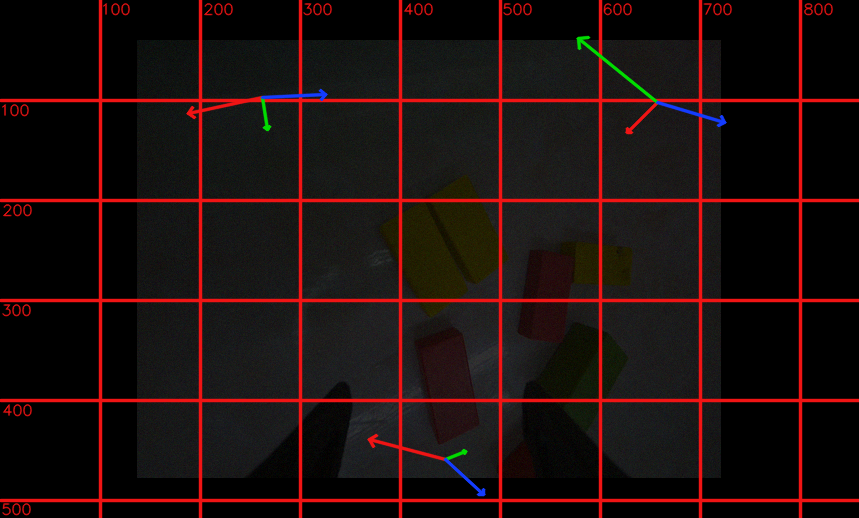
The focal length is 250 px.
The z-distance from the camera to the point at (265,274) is 14.0 centimetres.
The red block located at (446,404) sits 15.4 centimetres from the camera.
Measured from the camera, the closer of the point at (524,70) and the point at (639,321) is the point at (524,70).
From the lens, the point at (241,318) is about 13.7 centimetres away.
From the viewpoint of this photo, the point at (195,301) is 13.2 centimetres away.
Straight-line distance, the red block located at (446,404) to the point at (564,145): 20.0 centimetres.
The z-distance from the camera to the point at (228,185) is 13.4 centimetres.
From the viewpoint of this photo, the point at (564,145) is 19.0 centimetres away.
